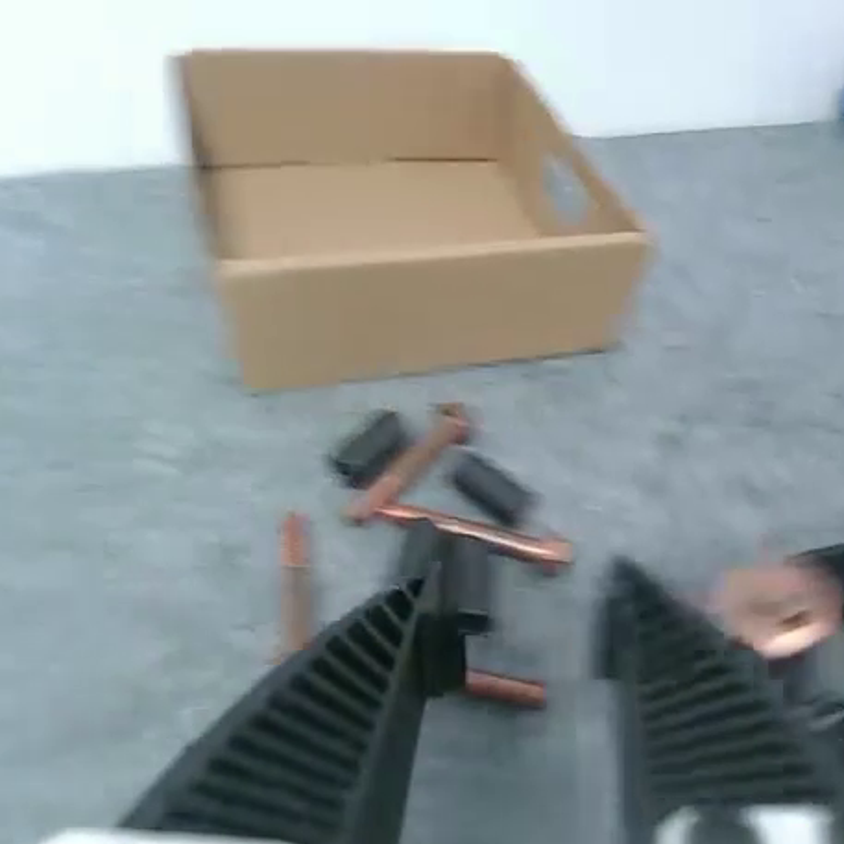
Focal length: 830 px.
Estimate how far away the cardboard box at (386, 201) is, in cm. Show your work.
Real size ≈ 20.5 cm
Edges: (205, 224), (597, 175)
Apparent size = √((597 - 205)² + (224 - 175)²) = 395 px
Distance from the camera = focal length · real size / apparent size = 830 · 20.5 / 395 = 43.1 cm
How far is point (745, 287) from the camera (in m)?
0.492
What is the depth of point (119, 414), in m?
0.349
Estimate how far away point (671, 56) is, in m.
0.571
